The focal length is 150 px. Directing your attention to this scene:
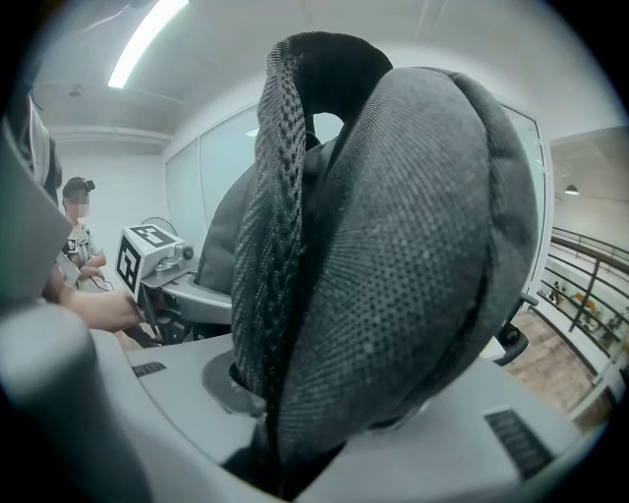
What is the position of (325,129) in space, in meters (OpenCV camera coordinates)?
(0.087, -1.003, 1.034)

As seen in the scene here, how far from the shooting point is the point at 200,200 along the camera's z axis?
157.9cm

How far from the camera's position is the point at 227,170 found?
1.363 m

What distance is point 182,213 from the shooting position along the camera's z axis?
5.733 feet

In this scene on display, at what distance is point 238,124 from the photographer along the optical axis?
3.894ft

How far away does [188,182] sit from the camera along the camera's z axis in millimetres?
1564

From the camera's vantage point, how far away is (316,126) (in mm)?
1038

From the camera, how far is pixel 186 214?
1.721 m

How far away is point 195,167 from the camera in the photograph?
1.468m

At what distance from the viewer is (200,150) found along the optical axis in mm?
1387
